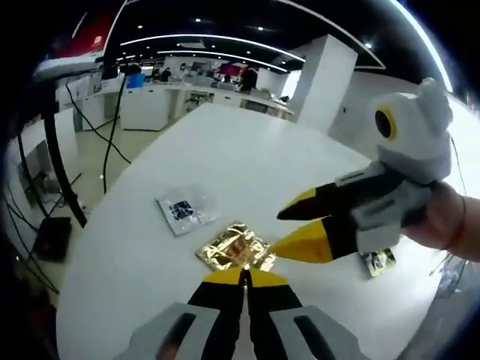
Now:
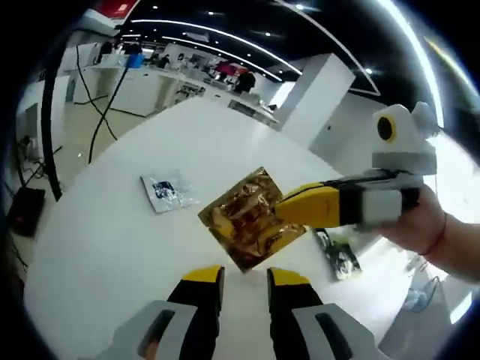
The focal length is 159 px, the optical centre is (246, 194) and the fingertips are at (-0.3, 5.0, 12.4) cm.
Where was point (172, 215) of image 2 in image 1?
[192, 235]
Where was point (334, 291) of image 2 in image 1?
[367, 288]
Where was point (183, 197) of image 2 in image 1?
[202, 214]
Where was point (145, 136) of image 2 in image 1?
[157, 156]
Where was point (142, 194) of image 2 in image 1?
[160, 217]
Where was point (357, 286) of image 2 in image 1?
[388, 279]
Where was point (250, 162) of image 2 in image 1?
[269, 160]
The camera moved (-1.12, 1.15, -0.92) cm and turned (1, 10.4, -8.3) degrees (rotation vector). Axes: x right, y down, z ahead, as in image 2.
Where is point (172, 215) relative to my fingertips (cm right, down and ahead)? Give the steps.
In image 1: (192, 235)
Lens distortion: too large to triangulate
Depth by eye: about 14.9 cm
Right of the camera: about -7.6 cm
Down from the camera: about 2.2 cm
From the fingertips = (right, down, depth) - fingertips = (-7.6, 2.2, 14.9) - (-0.3, 5.0, 12.4) = (-7.3, -2.8, 2.5) cm
Between the fingers? no
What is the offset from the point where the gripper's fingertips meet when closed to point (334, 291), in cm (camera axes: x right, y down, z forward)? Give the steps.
In image 1: (367, 288)
Lens distortion: too large to triangulate
Depth by eye: about 16.9 cm
Right of the camera: about 12.6 cm
Down from the camera: about 13.8 cm
From the fingertips = (right, down, depth) - fingertips = (12.6, 13.8, 16.9) - (-0.3, 5.0, 12.4) = (12.9, 8.8, 4.5) cm
Between the fingers? no
